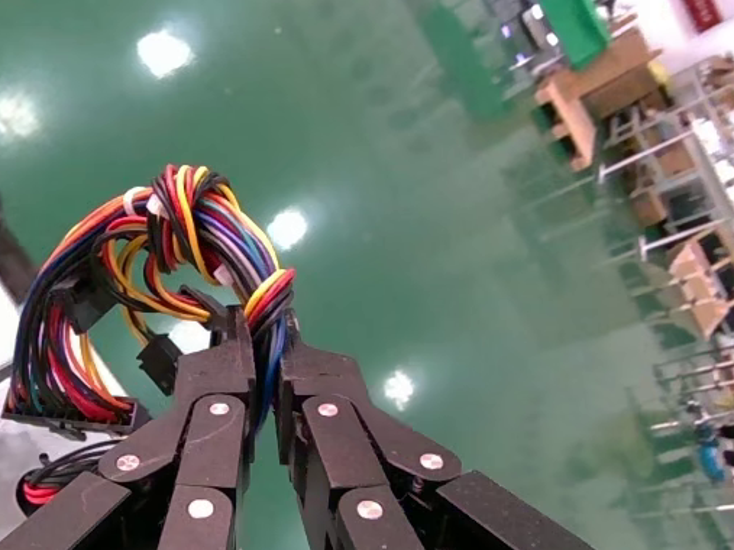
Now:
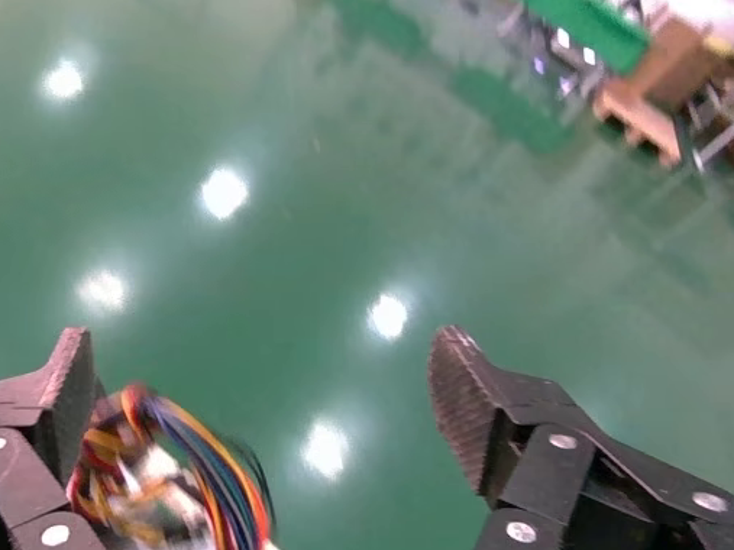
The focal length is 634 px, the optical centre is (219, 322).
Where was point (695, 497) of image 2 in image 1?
on the gripper
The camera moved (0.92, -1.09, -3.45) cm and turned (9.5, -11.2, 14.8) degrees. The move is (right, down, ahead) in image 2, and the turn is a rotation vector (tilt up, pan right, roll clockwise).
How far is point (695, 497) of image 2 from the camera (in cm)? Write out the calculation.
In image 1: it moves with the camera, so can't triangulate
Depth by eye ≈ 9.4 cm
